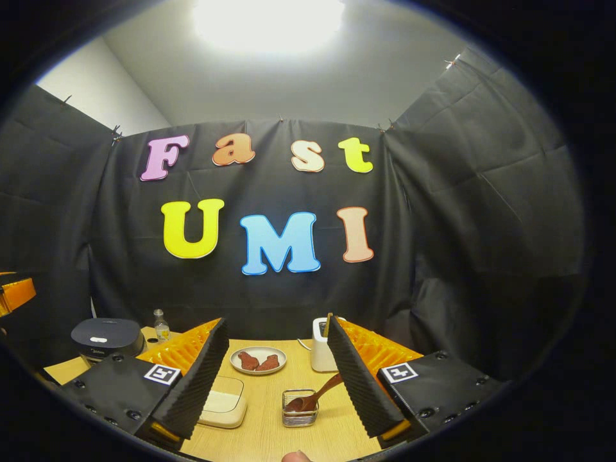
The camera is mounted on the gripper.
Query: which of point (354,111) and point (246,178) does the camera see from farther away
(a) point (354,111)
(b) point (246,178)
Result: (a) point (354,111)
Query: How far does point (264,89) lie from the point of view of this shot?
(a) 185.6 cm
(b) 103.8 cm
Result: (a) 185.6 cm
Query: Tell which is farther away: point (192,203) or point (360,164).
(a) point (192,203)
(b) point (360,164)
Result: (b) point (360,164)
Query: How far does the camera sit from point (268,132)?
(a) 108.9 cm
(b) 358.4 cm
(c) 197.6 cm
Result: (a) 108.9 cm
